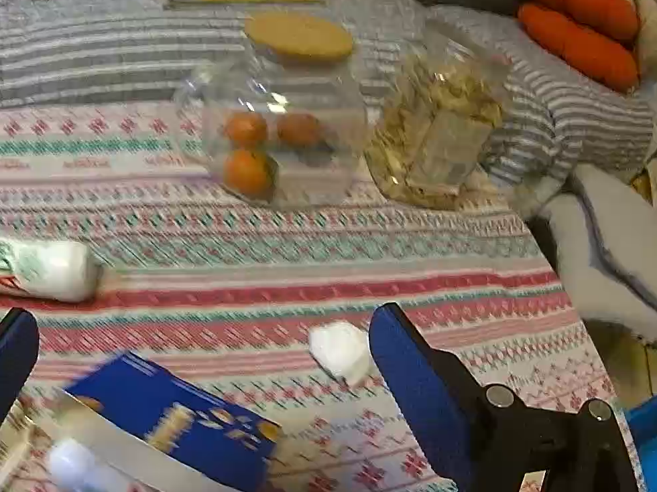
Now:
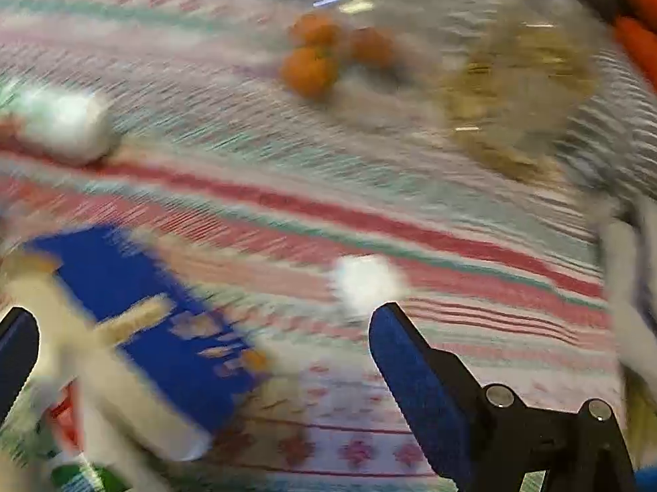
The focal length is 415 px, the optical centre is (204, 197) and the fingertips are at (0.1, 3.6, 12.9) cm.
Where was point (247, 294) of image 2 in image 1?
[247, 379]
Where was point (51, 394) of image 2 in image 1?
out of view
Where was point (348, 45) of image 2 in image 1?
[276, 133]
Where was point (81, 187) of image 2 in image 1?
[82, 323]
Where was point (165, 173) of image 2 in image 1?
[149, 294]
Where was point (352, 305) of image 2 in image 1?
[332, 366]
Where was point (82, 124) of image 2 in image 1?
[69, 263]
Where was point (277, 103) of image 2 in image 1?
[226, 206]
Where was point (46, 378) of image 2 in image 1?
[114, 488]
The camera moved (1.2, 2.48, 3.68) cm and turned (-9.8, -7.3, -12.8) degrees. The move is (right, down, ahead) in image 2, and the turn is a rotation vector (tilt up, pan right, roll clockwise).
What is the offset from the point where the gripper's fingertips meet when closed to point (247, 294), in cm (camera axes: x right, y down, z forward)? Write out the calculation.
In image 1: (247, 379)
Lens distortion: too large to triangulate
Depth ≈ 18.9 cm
Right of the camera = (x − centre x) × depth ÷ focal length = (247 − 204) × 18.9 ÷ 415 = 2.0 cm
Down from the camera = (y − centre y) × depth ÷ focal length = (294 − 197) × 18.9 ÷ 415 = 4.4 cm
Offset = (right, down, depth) − fingertips = (2.0, 4.4, 18.9) − (0.1, 3.6, 12.9) = (1.9, 0.8, 6.0) cm
Between the fingers? no
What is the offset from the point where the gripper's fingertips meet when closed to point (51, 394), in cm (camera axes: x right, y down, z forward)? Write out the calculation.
In image 1: out of view, so can't triangulate
Depth ≈ 12.4 cm
Right of the camera ≈ -5.3 cm
Down from the camera ≈ 6.8 cm
Offset = (right, down, depth) − fingertips = (-5.3, 6.8, 12.4) − (0.1, 3.6, 12.9) = (-5.4, 3.2, -0.5) cm
Between the fingers? no
